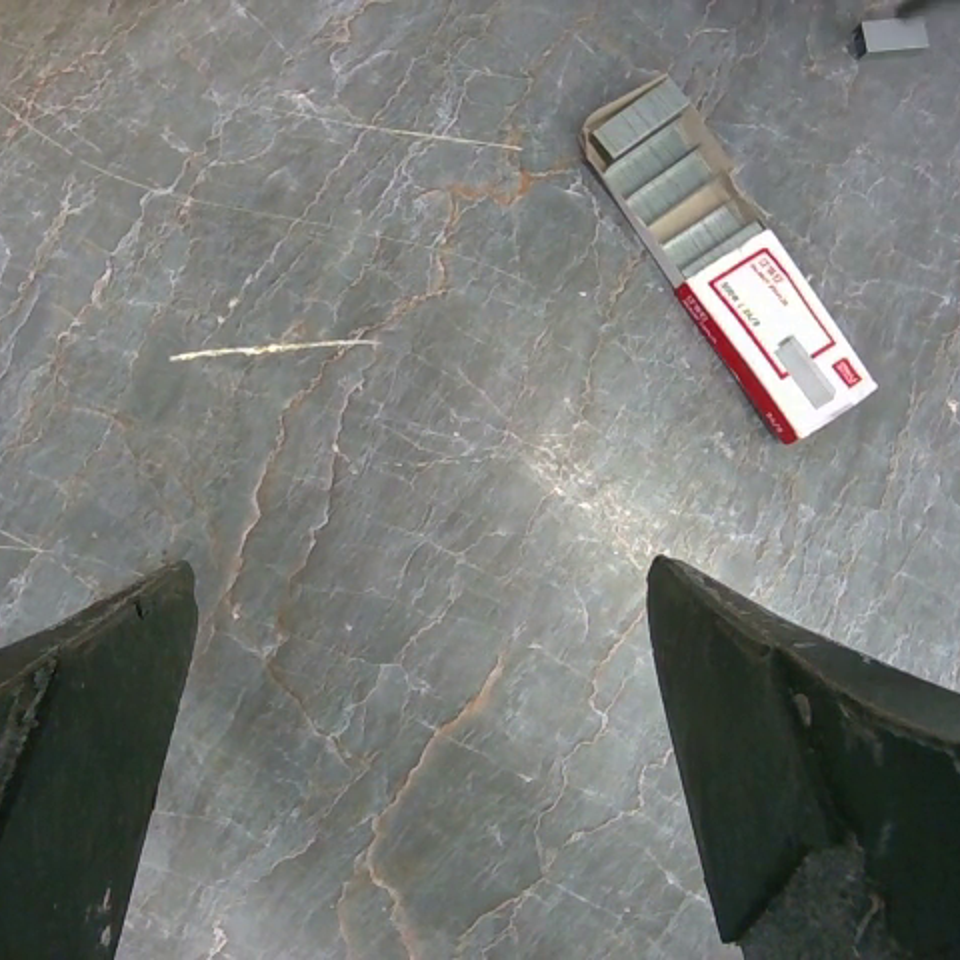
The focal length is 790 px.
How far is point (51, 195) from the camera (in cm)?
26.1
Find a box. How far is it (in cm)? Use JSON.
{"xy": [651, 149], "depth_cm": 28.6}
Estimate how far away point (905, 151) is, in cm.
30.2
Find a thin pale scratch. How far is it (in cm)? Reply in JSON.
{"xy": [323, 345], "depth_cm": 26.8}
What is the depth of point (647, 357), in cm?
28.1
